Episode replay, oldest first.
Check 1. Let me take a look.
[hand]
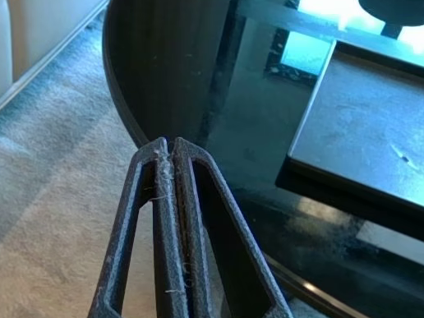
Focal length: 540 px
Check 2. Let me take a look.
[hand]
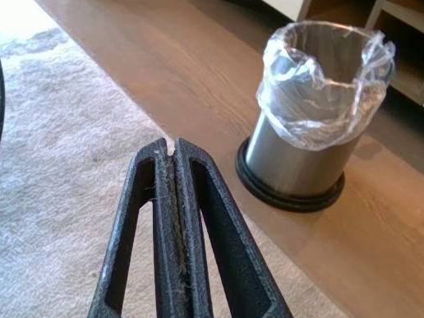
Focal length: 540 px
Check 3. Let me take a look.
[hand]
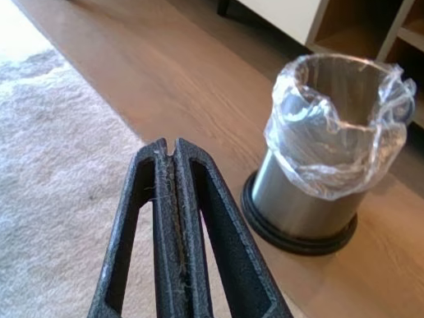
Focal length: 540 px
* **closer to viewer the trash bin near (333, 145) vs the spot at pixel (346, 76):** trash bin near (333, 145)
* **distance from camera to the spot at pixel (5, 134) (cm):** 112.9
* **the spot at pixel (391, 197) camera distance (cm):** 121.1
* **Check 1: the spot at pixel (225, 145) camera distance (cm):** 57.5
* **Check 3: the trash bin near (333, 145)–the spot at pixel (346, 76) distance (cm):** 19.8
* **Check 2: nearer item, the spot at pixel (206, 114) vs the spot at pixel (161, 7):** spot at pixel (206, 114)
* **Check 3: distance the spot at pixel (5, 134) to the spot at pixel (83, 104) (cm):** 20.4
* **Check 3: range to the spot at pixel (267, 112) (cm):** 136.4
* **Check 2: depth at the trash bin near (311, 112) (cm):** 94.2
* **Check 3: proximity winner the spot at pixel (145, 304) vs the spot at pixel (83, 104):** spot at pixel (145, 304)
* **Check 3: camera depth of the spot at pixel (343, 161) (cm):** 85.9
